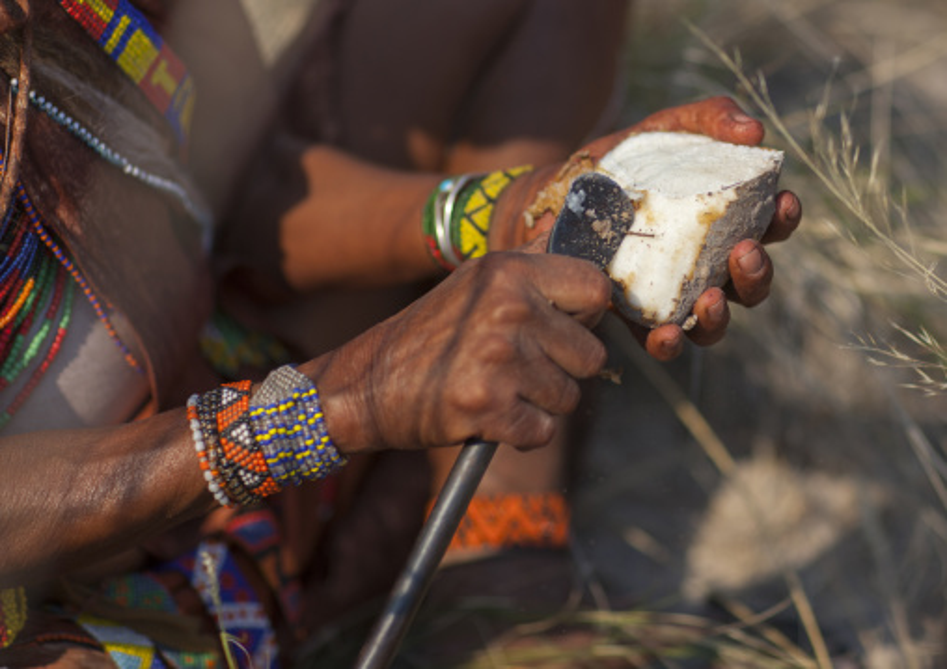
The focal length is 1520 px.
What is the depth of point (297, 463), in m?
0.548
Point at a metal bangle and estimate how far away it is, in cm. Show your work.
Position in the image: (448, 220)
Endpoints: (446, 259), (459, 177)
Span in pixels = √((459 - 446)² + (259 - 177)²) = 83 px
Actual span ≈ 3.6 cm
Distance from the camera = focal length · actual span / span in pixels = 1520 · 3.6 / 83 = 65.9 cm
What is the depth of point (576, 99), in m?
0.790
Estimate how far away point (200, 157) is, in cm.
72.2
